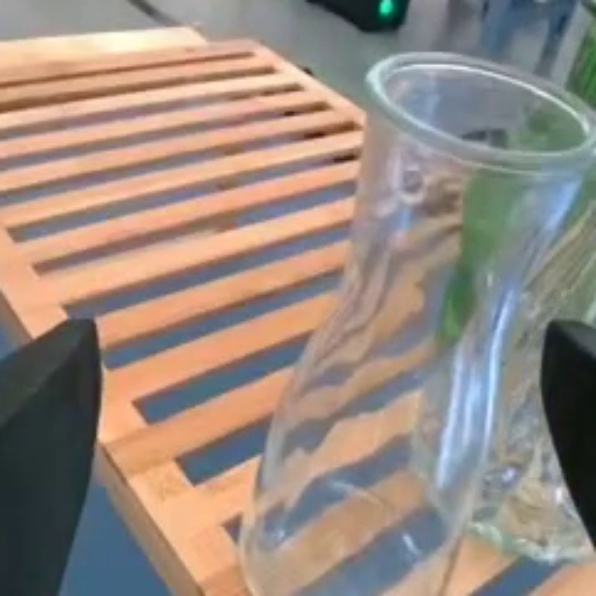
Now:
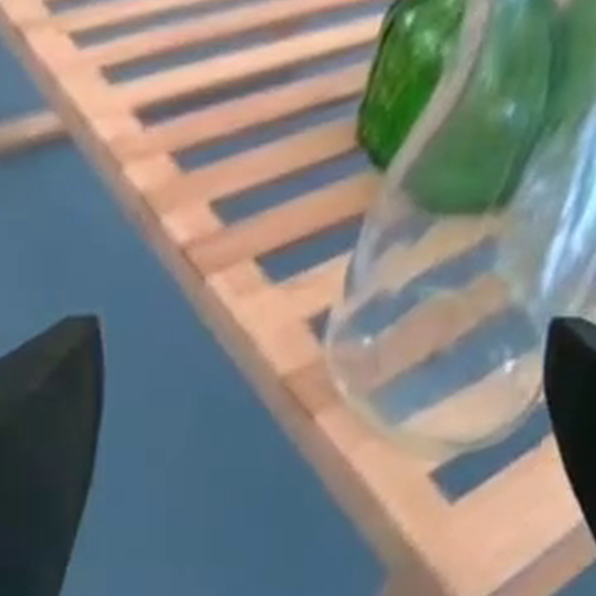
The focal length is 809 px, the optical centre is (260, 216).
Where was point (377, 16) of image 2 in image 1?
[305, 211]
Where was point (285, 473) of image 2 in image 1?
out of view
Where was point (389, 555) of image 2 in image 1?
out of view
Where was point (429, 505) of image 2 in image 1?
out of view
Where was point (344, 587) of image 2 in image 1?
out of view
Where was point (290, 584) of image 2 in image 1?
out of view
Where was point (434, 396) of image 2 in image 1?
out of view
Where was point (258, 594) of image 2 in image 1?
out of view
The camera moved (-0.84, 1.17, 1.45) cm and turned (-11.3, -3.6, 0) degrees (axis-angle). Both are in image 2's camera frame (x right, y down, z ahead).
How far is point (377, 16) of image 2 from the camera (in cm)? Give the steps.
In image 1: (305, 211)
Lens distortion: small
Corrected for the turn = (305, 211) rotated by (11.3, 3.6, 0) degrees = (358, 49)
Parallax in y = 49 − 16 = 33 px
Pixels from centre = 49 − 216 = -167 px
Depth = (focal length × move down − pixels from centre × move ahead) ÷ parallax = (809 × 1.17 − (-167) × 1.45) ÷ 33 = (946.53 − (-242.15)) ÷ 33 = 1188.68 ÷ 33 = 36.0 cm
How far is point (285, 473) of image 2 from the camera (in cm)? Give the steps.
In image 1: out of view, so can't triangulate
Depth ≈ 37.7 cm
